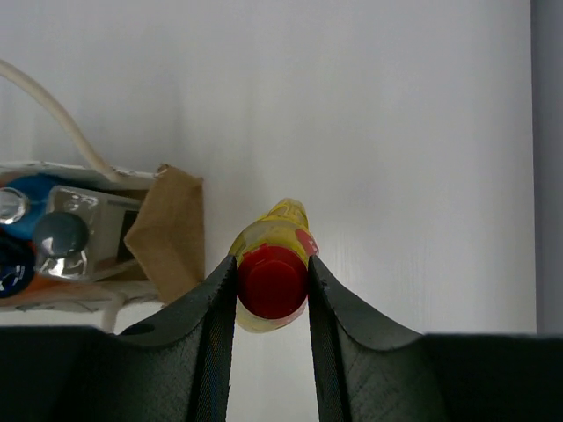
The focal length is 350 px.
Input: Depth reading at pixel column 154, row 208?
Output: 30.1 cm
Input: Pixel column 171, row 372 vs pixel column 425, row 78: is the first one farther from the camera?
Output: no
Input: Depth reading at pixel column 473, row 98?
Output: 46.7 cm
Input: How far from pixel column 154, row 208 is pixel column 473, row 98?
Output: 43.7 cm
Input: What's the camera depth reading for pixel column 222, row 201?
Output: 43.8 cm
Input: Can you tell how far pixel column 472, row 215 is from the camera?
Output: 46.0 cm
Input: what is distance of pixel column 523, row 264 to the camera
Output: 46.2 cm
